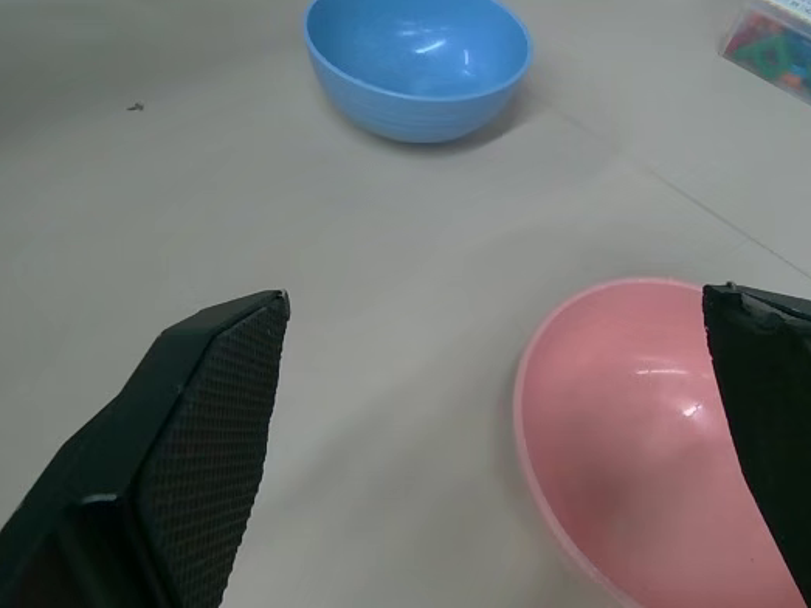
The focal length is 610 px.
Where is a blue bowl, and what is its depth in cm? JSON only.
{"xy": [419, 58], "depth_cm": 40.8}
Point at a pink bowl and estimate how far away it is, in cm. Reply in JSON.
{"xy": [630, 464], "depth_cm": 25.4}
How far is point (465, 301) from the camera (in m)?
0.30
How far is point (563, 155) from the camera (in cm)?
38.5
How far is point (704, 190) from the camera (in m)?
0.39
